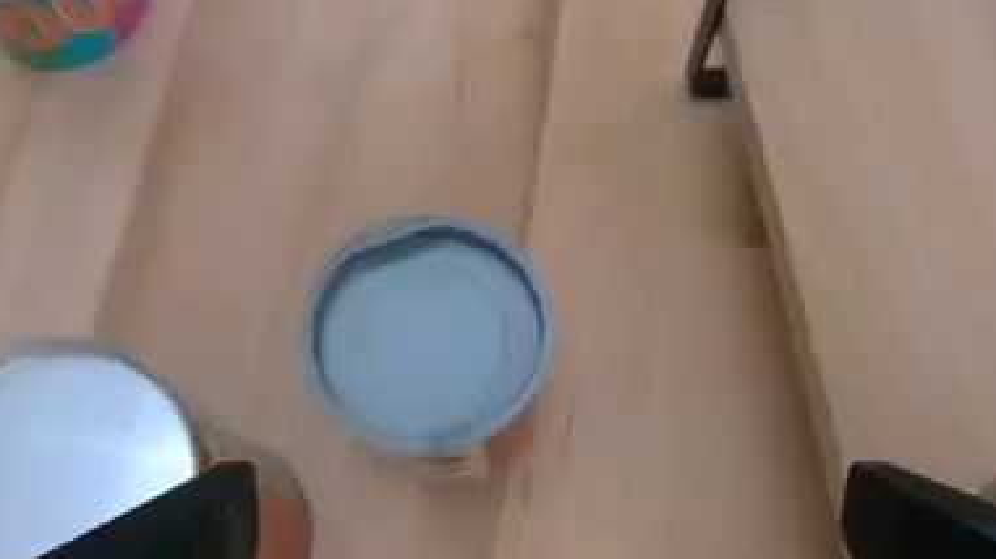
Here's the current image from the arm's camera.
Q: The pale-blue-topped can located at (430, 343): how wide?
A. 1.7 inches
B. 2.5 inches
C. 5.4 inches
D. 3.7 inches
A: B.
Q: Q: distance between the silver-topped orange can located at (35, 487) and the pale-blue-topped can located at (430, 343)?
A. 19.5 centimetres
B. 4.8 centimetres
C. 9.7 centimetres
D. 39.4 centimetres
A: C.
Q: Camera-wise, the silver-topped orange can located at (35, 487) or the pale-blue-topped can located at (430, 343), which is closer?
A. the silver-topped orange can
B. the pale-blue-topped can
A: A.
